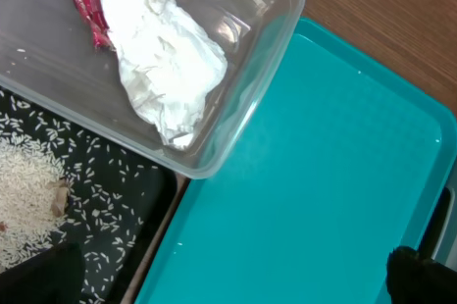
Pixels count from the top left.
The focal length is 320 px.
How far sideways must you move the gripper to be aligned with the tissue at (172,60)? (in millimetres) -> 62 mm to the left
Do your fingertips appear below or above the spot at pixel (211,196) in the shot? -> below
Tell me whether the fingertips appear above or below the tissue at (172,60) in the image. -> below
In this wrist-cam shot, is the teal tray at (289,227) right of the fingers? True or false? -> true
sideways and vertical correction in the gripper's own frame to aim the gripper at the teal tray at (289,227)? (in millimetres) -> 62 mm to the right, 180 mm down
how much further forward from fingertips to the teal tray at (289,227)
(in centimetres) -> approximately 22.6 cm
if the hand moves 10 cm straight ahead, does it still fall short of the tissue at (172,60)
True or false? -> true
